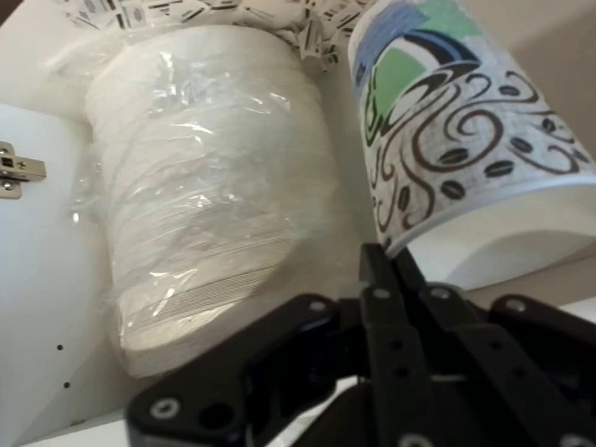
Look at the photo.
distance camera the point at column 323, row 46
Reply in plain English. I'd estimate 49.3 cm.
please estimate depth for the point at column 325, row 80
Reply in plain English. 55.1 cm from the camera.
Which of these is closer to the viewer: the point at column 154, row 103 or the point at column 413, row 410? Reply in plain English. The closer one is the point at column 413, row 410.
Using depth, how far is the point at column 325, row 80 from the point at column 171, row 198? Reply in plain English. Roughly 28.6 cm in a straight line.
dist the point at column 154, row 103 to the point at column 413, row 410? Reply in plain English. The distance is about 35.0 cm.
